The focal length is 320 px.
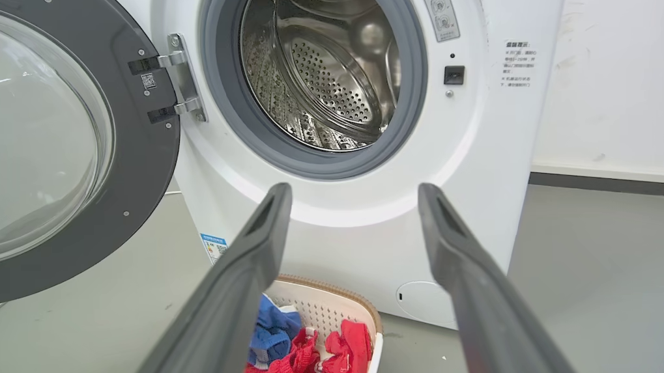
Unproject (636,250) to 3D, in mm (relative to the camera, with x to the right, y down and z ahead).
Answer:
(705, 150, 696)

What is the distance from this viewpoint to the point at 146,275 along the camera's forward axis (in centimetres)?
85.9

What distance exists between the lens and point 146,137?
0.495 metres

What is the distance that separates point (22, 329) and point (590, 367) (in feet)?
3.835

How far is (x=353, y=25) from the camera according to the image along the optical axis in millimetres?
737

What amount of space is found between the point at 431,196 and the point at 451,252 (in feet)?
0.076

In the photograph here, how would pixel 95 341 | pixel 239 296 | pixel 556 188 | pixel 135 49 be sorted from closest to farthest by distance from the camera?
pixel 239 296 < pixel 135 49 < pixel 95 341 < pixel 556 188

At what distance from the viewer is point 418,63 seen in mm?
374

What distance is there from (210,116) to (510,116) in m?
0.456

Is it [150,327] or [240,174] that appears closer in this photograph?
[240,174]

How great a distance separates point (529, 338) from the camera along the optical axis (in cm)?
5.9

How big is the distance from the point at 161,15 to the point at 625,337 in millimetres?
946

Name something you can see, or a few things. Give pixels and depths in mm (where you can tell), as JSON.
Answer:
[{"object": "washing machine door", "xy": [130, 159], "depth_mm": 489}, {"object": "blue-edged QR-code sticker", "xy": [216, 248]}, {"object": "tiny code sticker", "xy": [146, 81], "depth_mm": 472}, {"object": "hinge", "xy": [179, 86], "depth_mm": 519}]

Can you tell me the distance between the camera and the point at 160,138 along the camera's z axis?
512 mm

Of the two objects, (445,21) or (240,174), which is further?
(240,174)

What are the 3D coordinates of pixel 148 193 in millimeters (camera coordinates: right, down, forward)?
(-293, 11, 527)

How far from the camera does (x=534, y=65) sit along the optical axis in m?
0.312

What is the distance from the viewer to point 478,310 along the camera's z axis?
0.067 metres
